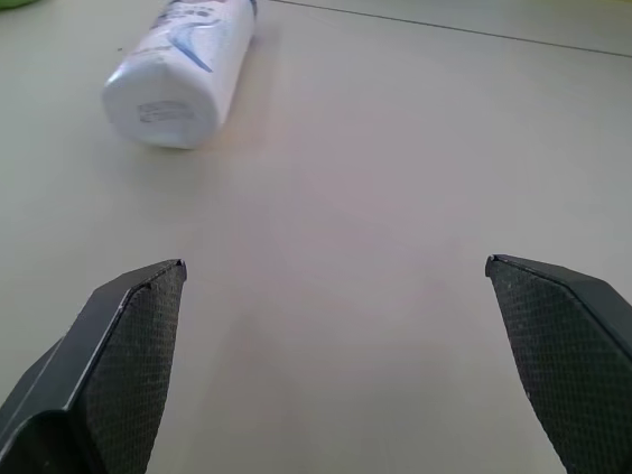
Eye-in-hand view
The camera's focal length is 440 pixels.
What's the z-distance of the spot at column 127, row 289 from the camera?
Options: 7.3 cm | 4.9 cm
7.3 cm
What depth would a depth sensor at the camera report for the spot at column 544, row 325?
Options: 36.1 cm | 17.0 cm | 8.0 cm | 76.6 cm
8.0 cm
Of the two, the spot at column 557, row 382 and the spot at column 166, row 48, which one is farther back?
Options: the spot at column 557, row 382 | the spot at column 166, row 48
the spot at column 166, row 48
Say the depth of the spot at column 142, row 306.
Options: 4.2 cm | 7.3 cm
7.3 cm
Pick the farther one: the spot at column 240, row 131 or the spot at column 535, row 317.
Options: the spot at column 535, row 317 | the spot at column 240, row 131
the spot at column 240, row 131
In three-dimensional space, how far apart are the spot at column 142, row 306 and the spot at column 166, row 48?
Options: 6.9 cm | 12.3 cm | 3.9 cm
12.3 cm
I'd like to know the distance between the spot at column 240, row 131 and the spot at column 544, row 325.
Options: 15.1 cm | 24.5 cm | 9.4 cm | 39.5 cm
15.1 cm
